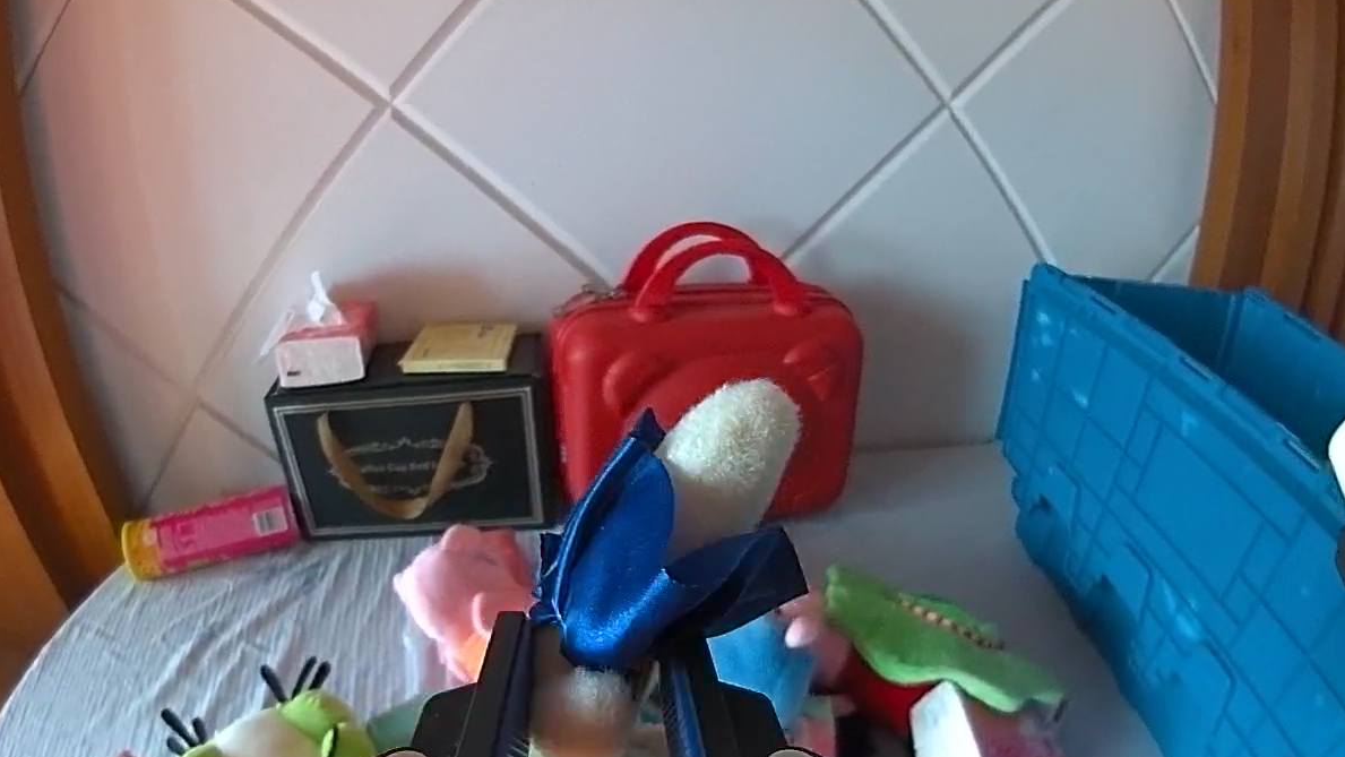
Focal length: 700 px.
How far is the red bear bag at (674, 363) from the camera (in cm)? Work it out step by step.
True size ≈ 29.6 cm
Opposite edges: (548, 353), (858, 379)
Size in pixels = sqrt((858 - 548)^2 + (379 - 353)^2) = 311 px
Depth = focal length * true size / size in pixels = 700 * 29.6 / 311 = 66.6 cm
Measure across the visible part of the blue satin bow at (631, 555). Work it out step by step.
True size ≈ 2.9 cm
Opposite edges: (576, 505), (718, 633)
Size in pixels = sqrt((718 - 576)^2 + (633 - 505)^2) = 191 px
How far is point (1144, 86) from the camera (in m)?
0.616
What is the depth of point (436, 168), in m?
0.655
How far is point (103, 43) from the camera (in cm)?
51.9
